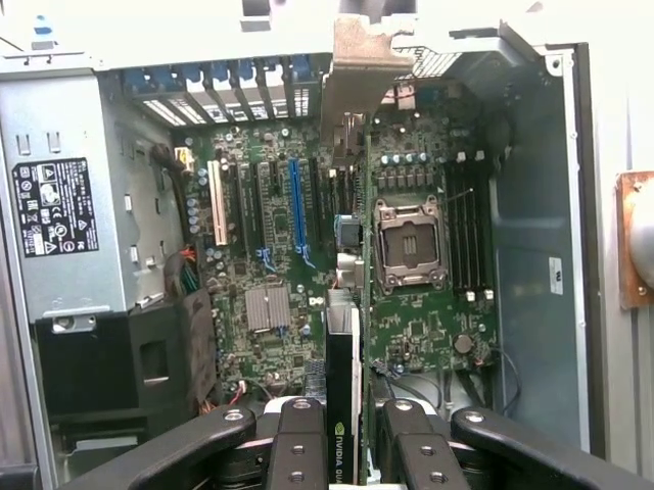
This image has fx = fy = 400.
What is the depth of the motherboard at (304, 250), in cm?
42.4
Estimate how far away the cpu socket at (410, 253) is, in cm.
42.5
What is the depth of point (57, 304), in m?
0.276
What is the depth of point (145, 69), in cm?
29.6
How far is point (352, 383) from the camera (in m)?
0.120
